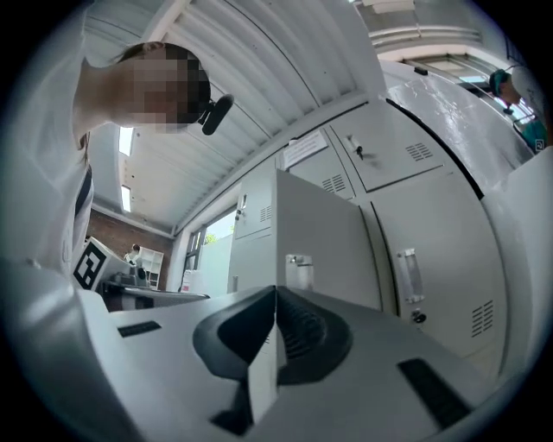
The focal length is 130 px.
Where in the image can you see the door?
(324, 246)

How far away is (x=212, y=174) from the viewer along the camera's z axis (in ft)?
6.95

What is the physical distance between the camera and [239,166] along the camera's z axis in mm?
1903

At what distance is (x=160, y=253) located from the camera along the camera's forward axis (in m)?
3.34

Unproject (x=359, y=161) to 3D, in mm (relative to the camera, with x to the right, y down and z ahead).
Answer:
(261, -193, 354)

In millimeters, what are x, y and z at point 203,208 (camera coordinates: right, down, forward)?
(-1692, -297, 2732)

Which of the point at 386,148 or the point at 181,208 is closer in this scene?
the point at 386,148

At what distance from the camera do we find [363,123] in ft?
1.27

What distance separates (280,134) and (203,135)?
3.453ft

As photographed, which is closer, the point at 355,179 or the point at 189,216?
the point at 355,179

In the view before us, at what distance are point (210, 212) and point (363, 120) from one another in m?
2.96

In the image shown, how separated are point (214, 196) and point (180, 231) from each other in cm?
251.6

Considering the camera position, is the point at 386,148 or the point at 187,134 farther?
the point at 187,134

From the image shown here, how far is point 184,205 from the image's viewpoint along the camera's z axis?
2834 millimetres

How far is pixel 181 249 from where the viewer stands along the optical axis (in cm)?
327.9

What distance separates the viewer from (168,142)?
55.49 inches

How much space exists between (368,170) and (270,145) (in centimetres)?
151.1

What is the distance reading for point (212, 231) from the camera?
288.1cm
